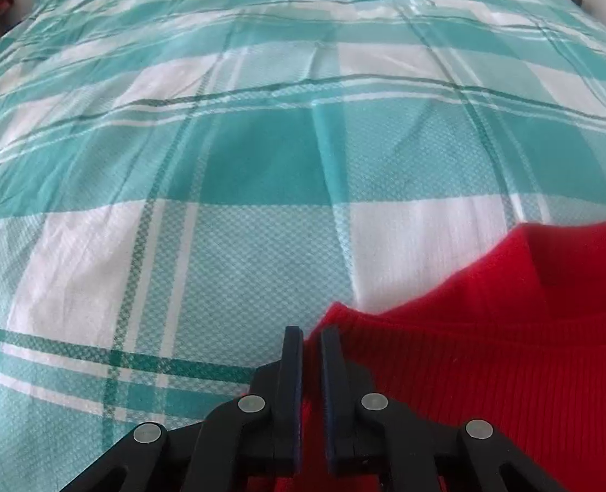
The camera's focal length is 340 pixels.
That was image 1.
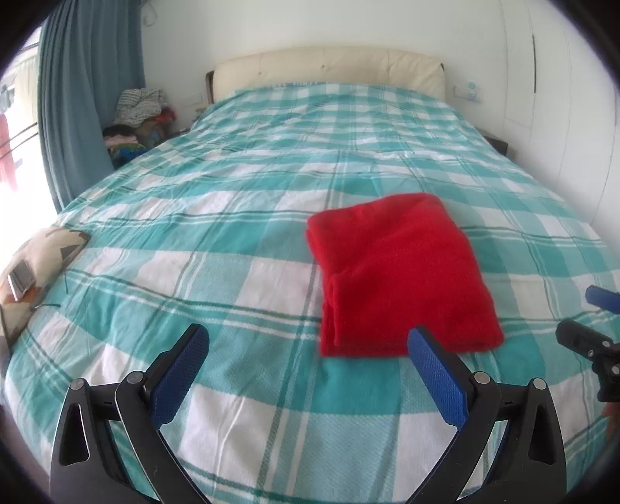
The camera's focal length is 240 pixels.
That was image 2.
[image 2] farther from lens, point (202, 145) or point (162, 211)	point (202, 145)
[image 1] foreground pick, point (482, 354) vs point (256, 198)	point (482, 354)
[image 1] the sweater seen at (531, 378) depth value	3.7 inches
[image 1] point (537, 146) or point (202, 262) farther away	point (537, 146)
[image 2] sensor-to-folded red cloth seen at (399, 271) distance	8.9 inches
